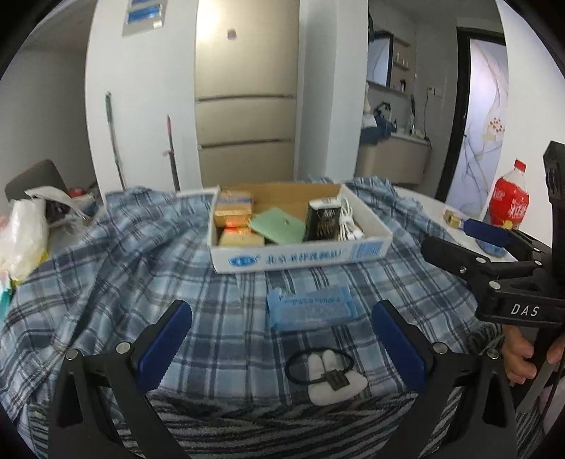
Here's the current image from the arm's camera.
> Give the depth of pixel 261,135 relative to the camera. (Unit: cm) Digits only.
104
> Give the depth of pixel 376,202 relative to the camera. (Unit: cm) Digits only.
40
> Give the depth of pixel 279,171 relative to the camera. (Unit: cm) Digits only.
119
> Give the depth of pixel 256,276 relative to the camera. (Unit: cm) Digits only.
25
